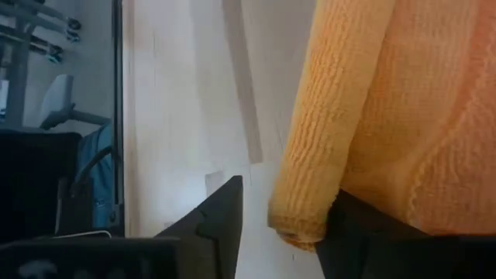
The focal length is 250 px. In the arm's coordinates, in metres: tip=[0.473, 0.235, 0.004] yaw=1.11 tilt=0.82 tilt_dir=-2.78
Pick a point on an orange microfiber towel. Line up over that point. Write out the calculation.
Orange microfiber towel: pixel (391, 140)
Where the gripper would land: (288, 183)
Offset right in the picture ≈ 0.045 m
Offset up in the picture ≈ 0.015 m
Picture right, in the arm's axes = (cos(yaw), sin(yaw)) = (cos(1.11), sin(1.11)) = (0.445, 0.896)
Picture up, in the arm's axes = (-sin(yaw), cos(yaw)) = (-0.896, 0.445)
Move = offset right × picture right + offset up × picture up = 0.045 × (0.445, 0.896) + 0.015 × (-0.896, 0.445) = (0.007, 0.047) m
Target = tip + move = (0.473, 0.235) + (0.007, 0.047) = (0.480, 0.282) m
Distance to move = √(0.007² + 0.047²) = 0.048 m
Lined up already (within 0.02 m)? 0.048 ≥ 0.02, so no
